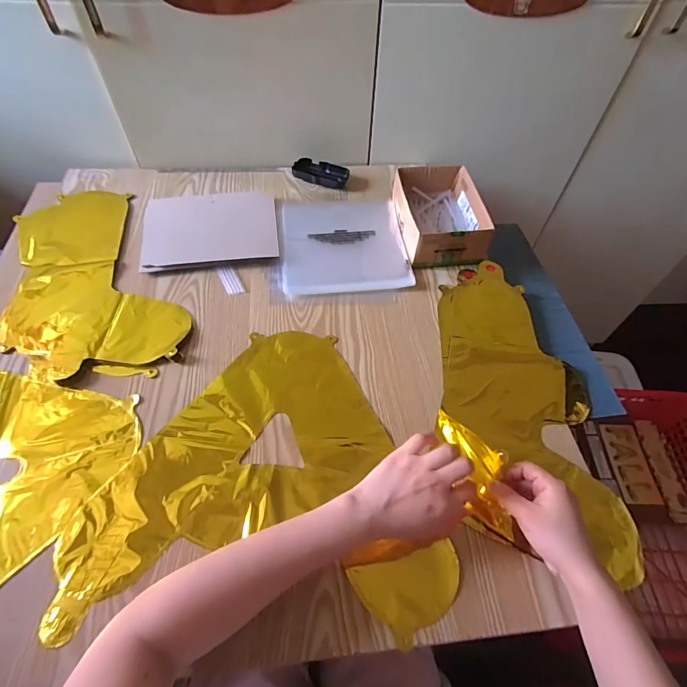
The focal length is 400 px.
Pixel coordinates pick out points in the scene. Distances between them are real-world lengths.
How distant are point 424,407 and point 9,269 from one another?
69.9cm

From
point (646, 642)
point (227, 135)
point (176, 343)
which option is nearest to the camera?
point (646, 642)

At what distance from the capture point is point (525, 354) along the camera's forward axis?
1.852ft

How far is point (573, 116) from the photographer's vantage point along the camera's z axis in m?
0.832

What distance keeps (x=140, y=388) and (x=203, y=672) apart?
1.141 ft

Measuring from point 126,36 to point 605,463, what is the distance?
3.976ft

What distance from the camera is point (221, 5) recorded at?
62.6cm

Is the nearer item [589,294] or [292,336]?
[292,336]

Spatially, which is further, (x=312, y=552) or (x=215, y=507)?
(x=215, y=507)

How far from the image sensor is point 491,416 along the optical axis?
51.1cm

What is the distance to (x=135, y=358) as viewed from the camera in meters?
0.545

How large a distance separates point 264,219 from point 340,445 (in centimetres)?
43.3

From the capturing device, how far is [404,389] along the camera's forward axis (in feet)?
1.746

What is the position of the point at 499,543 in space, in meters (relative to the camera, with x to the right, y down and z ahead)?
(0.167, 0.214, 0.426)

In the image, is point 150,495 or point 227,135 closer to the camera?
point 150,495

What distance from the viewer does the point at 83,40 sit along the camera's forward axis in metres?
0.651

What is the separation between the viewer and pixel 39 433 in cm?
49.4

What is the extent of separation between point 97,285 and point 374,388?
0.465m

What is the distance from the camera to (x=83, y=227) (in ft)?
2.223

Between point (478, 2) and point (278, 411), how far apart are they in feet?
2.342

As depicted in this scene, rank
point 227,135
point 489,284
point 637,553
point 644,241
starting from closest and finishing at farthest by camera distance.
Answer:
point 637,553 < point 489,284 < point 227,135 < point 644,241

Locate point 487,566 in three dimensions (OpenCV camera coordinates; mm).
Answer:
(148, 230, 410)

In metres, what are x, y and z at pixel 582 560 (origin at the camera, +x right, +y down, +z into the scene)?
(0.213, 0.194, 0.355)
